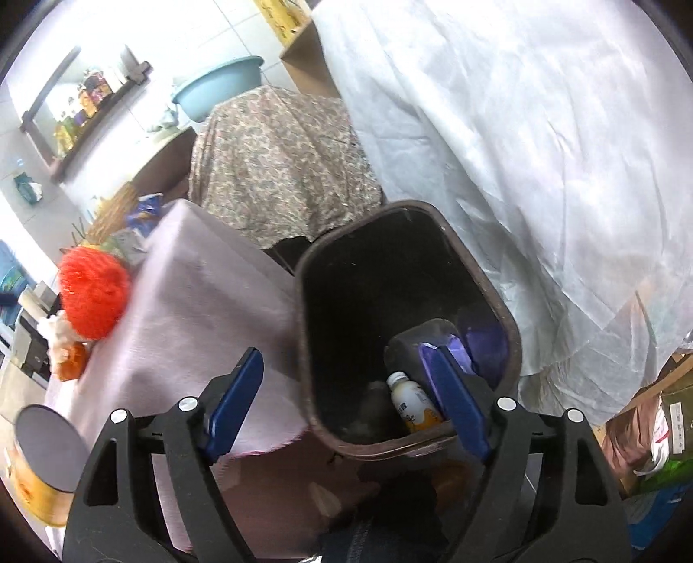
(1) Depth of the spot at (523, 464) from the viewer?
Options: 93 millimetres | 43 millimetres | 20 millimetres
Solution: 43 millimetres
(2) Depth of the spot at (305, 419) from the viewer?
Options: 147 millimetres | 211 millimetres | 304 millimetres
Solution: 211 millimetres
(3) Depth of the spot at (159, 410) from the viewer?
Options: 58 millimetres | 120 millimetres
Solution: 120 millimetres
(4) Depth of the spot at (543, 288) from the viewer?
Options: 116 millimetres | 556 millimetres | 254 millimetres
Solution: 254 millimetres
